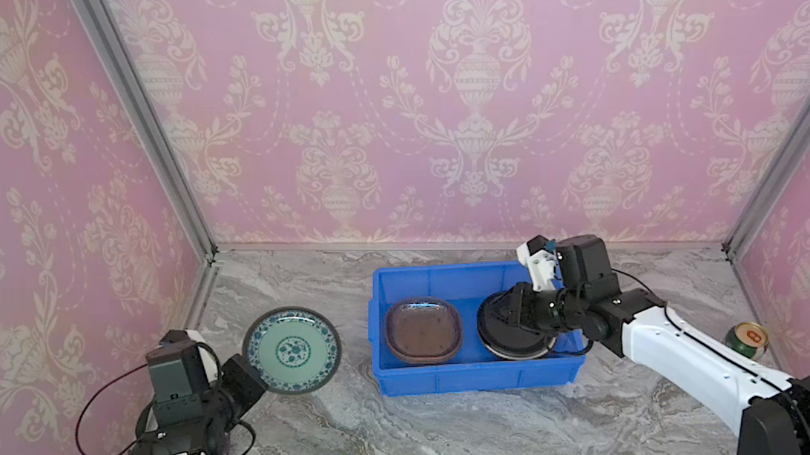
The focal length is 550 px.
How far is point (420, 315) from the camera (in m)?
1.087
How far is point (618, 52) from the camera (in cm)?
92.6
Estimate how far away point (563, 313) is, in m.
0.775
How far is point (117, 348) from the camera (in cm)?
95.1
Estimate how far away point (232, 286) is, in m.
1.175
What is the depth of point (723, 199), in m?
1.181
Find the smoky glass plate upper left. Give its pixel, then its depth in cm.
(419, 330), 105.9 cm
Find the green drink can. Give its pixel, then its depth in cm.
(752, 339), 93.8 cm
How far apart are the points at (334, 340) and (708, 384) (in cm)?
56.1
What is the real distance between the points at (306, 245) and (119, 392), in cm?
49.0
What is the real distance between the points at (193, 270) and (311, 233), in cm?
28.0
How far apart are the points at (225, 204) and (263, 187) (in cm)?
10.3
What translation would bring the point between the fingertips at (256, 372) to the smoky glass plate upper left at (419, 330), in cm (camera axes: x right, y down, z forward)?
24.1, -5.1, 21.5
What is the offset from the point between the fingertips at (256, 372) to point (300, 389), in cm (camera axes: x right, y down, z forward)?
6.5, 2.7, 0.6
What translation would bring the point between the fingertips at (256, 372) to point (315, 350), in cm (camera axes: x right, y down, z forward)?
7.9, -2.9, 5.1
